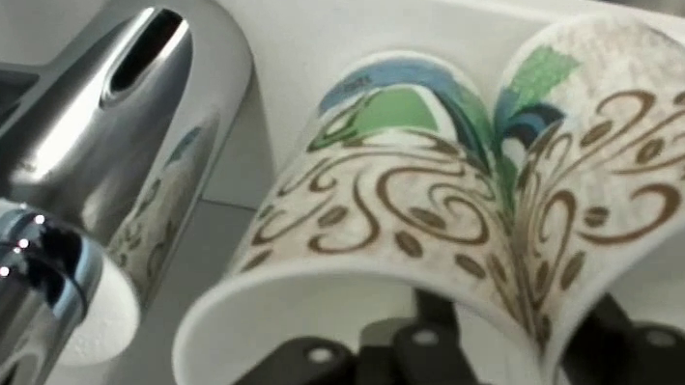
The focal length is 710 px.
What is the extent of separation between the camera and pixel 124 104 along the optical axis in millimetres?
190

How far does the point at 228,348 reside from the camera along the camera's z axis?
169 mm

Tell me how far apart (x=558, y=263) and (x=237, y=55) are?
132 millimetres

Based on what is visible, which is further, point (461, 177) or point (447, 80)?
point (447, 80)

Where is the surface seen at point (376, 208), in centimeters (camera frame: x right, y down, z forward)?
(0.7, 0.4, 15.1)

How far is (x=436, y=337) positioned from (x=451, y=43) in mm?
128

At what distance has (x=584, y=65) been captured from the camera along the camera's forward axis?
186 millimetres

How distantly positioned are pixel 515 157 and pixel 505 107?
2.6 cm

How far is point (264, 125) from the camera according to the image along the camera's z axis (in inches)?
10.09

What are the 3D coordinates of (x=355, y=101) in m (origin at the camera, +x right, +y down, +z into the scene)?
(0.004, -0.026, 0.204)

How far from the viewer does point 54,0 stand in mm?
237

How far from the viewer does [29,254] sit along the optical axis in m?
0.153

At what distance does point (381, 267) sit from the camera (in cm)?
13.4

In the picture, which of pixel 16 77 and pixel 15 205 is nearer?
pixel 15 205

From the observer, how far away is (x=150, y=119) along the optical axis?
192 millimetres

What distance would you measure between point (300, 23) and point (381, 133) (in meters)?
0.068

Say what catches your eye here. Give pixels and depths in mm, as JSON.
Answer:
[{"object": "faucet", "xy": [66, 165], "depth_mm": 166}]

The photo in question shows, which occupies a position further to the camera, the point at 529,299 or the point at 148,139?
the point at 148,139
